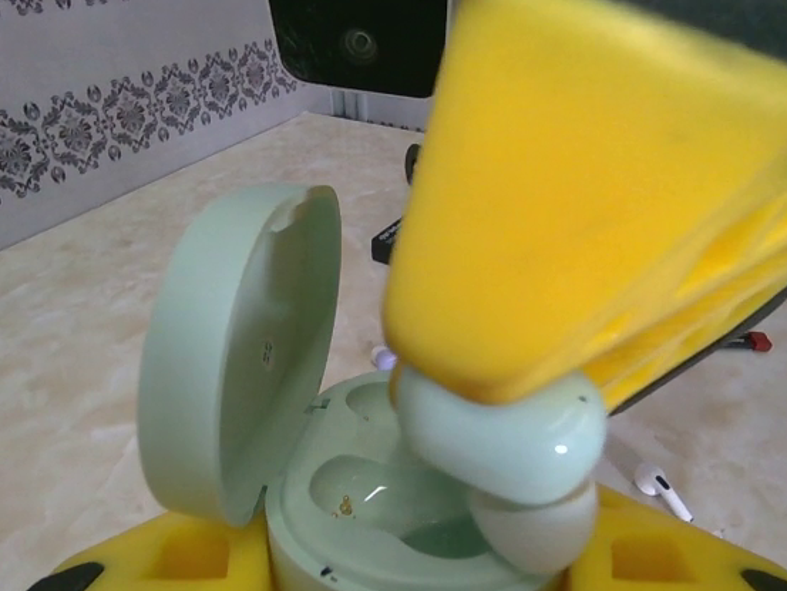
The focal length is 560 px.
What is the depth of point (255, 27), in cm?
65.5
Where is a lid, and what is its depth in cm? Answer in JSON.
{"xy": [198, 366], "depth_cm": 5.1}
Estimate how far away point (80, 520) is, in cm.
26.5
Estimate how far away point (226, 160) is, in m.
0.631
